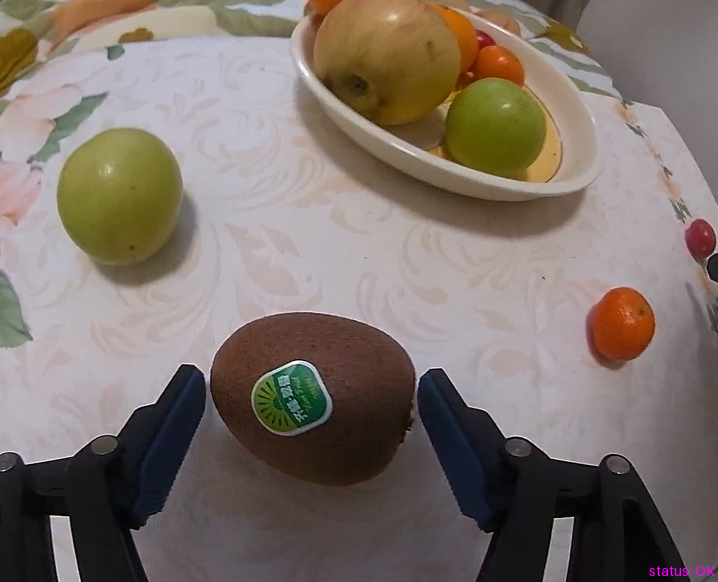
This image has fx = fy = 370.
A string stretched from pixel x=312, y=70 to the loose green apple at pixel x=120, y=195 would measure 0.113 metres.
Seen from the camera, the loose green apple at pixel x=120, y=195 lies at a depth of 0.108 metres.
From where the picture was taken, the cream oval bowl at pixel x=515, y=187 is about 0.146 metres away.
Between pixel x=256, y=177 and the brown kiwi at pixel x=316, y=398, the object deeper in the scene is pixel x=256, y=177.
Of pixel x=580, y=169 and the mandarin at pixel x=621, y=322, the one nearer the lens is the mandarin at pixel x=621, y=322.
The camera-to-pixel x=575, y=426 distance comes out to 0.143 metres.
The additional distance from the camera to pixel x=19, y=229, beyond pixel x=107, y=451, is 0.069 metres.
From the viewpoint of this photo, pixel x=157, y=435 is 0.075 metres away.
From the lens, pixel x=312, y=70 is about 0.162 metres away.
